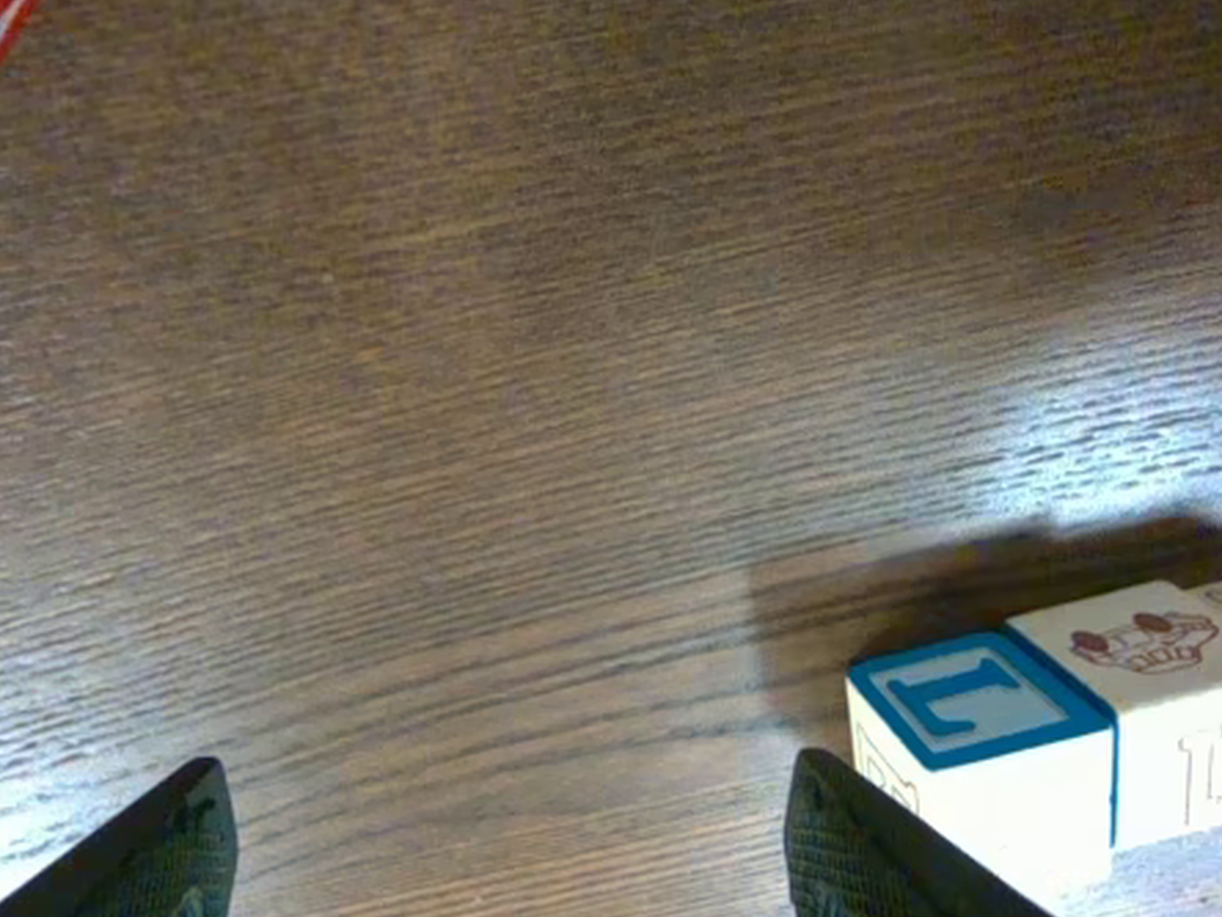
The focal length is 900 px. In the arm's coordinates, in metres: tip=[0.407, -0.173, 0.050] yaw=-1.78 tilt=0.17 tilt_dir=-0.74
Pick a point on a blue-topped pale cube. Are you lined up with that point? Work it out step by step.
Blue-topped pale cube: pixel (983, 742)
Going straight down, the gripper lands at: (482, 581)
Gap right in the image ≈ 0.077 m
Gap up in the image ≈ -0.018 m
Image right, in the arm's axes = (cos(yaw), sin(yaw)) = (cos(-1.78), sin(-1.78)) = (-0.208, -0.978)
Image up, in the arm's axes = (-sin(yaw), cos(yaw)) = (0.978, -0.208)
Move = gap right * image right + gap up * image up = 0.077 * (-0.208, -0.978) + (-0.018) * (0.978, -0.208) = (-0.034, -0.072) m
New position = tip + move = (0.407, -0.173) + (-0.034, -0.072) = (0.373, -0.245) m
Distance to move = sqrt((-0.034)^2 + (-0.072)^2) = 0.080 m
Lined up (within 0.02 m)? 0.080 >= 0.02, so no
